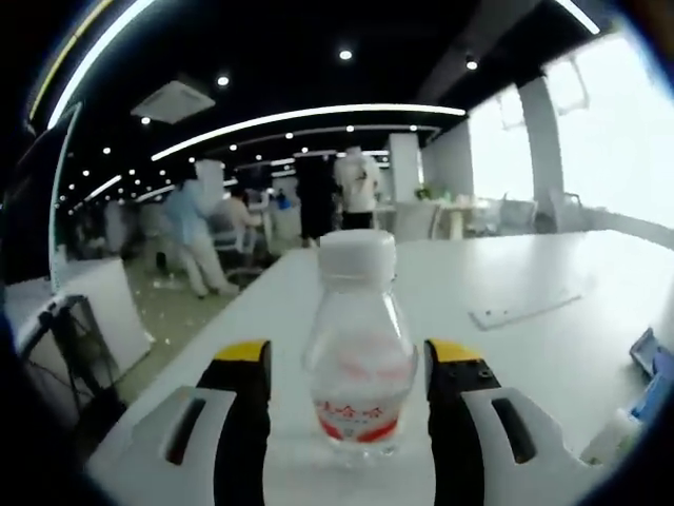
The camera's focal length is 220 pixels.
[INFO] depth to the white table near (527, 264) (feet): 1.6
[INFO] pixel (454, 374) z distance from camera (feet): 0.2
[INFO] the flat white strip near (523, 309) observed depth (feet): 0.9
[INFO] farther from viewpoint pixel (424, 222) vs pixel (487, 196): pixel (487, 196)
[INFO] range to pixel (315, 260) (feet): 2.3
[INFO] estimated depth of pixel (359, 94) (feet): 11.0
